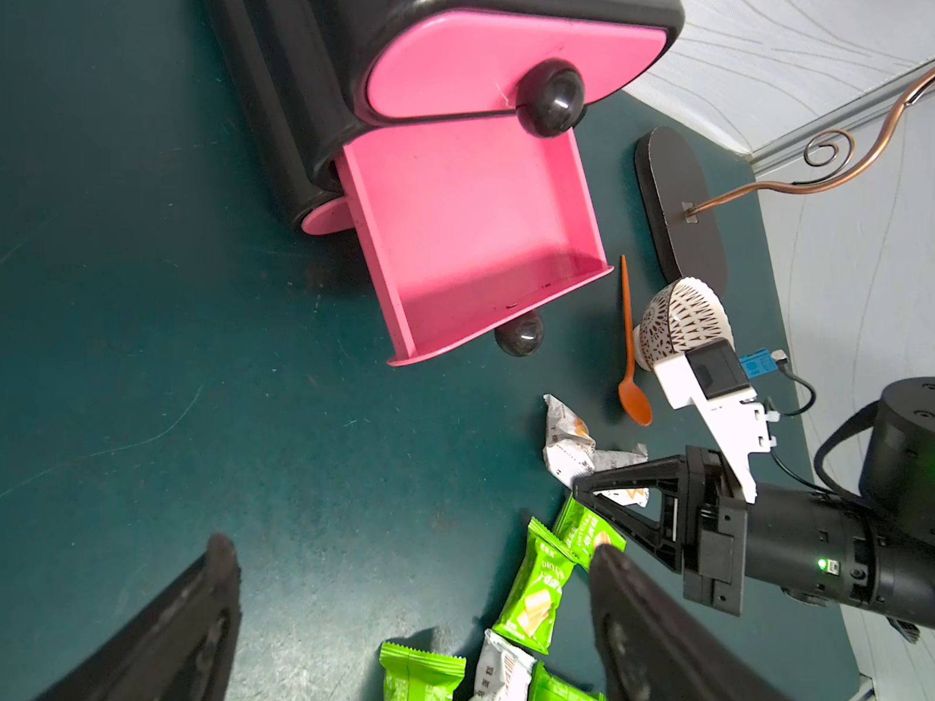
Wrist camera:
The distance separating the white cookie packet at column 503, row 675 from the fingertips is 9.3 inches.
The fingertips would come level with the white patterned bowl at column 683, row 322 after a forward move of 12.2 inches.
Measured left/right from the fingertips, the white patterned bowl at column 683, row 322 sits 10.8 inches to the right.
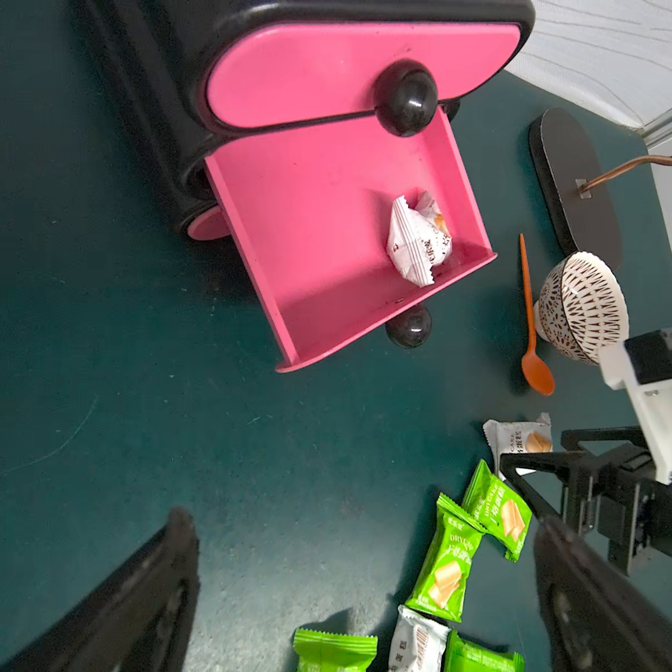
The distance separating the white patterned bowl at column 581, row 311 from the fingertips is 16.5 inches.
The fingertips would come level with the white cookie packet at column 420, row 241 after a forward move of 6.5 inches.
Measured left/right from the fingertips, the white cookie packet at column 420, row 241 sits 1.2 inches to the right.
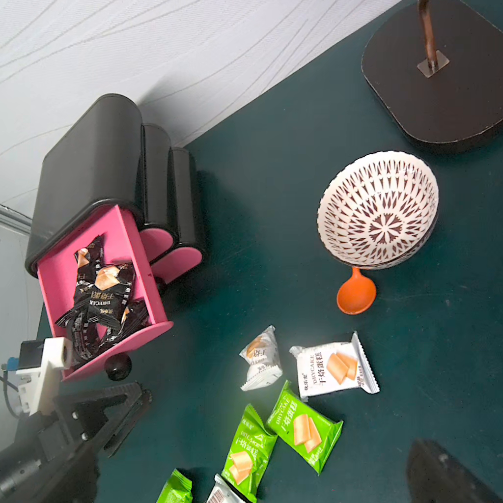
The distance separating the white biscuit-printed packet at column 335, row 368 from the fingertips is 10.3 inches.
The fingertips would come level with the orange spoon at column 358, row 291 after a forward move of 10.0 inches.
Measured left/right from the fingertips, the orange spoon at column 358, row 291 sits 4.8 inches to the right.
